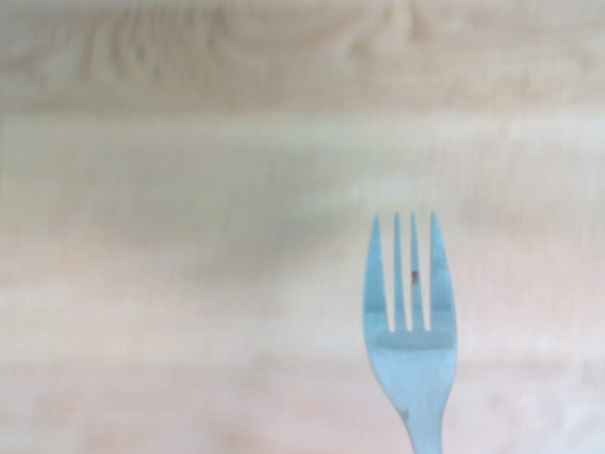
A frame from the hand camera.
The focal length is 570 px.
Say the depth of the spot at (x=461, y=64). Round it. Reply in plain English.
About 24 cm from the camera.

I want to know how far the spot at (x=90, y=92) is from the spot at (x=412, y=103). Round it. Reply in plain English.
It's about 14 cm.

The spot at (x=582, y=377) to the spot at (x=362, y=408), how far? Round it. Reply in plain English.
Somewhere around 9 cm.

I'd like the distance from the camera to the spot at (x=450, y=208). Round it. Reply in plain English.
Depth: 24 cm.

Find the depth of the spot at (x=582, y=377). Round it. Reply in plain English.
Approximately 23 cm.

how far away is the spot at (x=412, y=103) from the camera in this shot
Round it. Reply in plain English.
24 cm, roughly.

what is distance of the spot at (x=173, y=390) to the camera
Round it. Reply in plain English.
23 cm or so.

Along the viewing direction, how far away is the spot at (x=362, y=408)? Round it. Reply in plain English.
The camera is 23 cm from the spot at (x=362, y=408).

